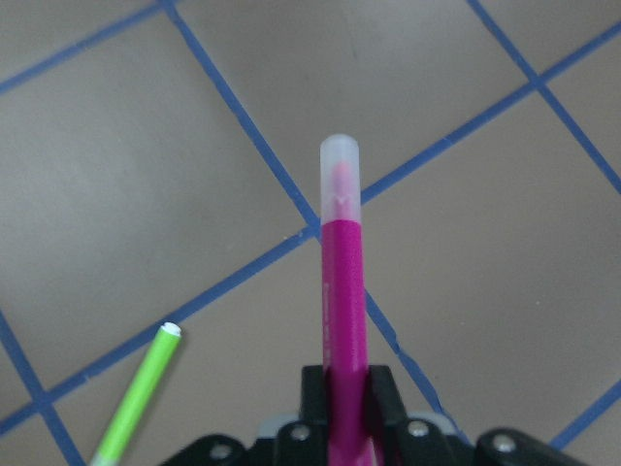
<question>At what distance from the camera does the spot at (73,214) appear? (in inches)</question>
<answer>14.0 inches, roughly.</answer>
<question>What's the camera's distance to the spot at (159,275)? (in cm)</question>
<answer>About 34.8 centimetres.</answer>
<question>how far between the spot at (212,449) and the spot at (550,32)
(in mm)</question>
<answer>I get 457 millimetres.</answer>
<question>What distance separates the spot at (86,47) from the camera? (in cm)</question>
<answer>Close to 38.5 centimetres.</answer>
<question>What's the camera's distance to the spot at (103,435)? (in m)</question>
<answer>About 0.322 metres.</answer>
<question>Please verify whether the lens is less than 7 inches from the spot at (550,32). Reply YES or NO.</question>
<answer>NO.</answer>
